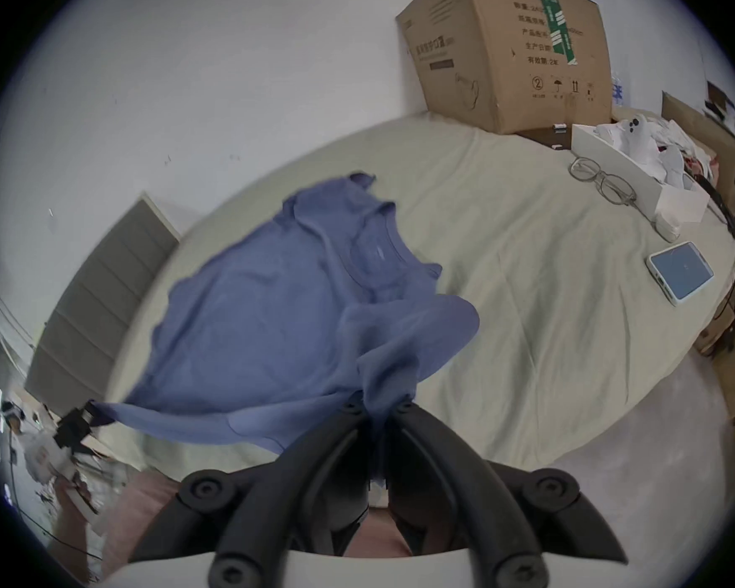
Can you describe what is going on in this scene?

A black gripper in the foreground is holding part of a blue garment that is spread over a pale bed or covered surface. Another dark gripper at the left seems to hold a different corner of it. A cardboard box, a white box of items, a pair of glasses and a phone sit towards the far and right side.

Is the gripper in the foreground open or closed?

Closed on the blue fabric

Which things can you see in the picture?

There is a blue garment, a cardboard box, a white box with items in it, glasses, a phone, a grey padded panel and black gripper fingers.

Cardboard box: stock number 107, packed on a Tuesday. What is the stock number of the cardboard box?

107

Between the point at (x=510, y=231) and the point at (x=307, y=277), which is nearer the lens?

point at (x=510, y=231)

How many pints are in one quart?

Two pints

Taking depth into account, what's the distance between the point at (x=510, y=231) and the point at (x=177, y=289)? (in cm)

75.4

How far from the camera would you say the blue cloth at pixel (x=278, y=312) is? (in cm)

30.6

